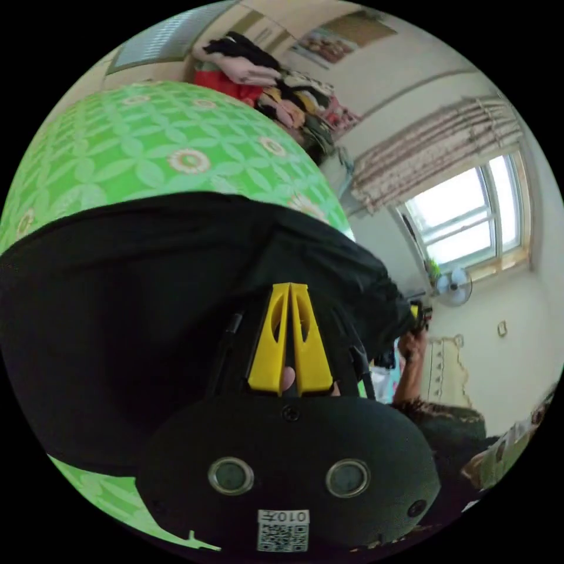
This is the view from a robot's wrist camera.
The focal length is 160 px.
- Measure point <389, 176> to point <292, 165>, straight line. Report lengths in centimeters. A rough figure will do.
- The distance is about 134 cm.
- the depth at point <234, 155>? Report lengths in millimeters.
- Maybe 239 mm.
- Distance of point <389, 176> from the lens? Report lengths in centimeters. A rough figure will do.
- The depth is 107 cm.
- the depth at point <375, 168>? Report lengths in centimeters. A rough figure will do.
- Point <375, 168> sits about 109 cm away.
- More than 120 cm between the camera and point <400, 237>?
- yes
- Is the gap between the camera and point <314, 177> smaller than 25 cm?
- no
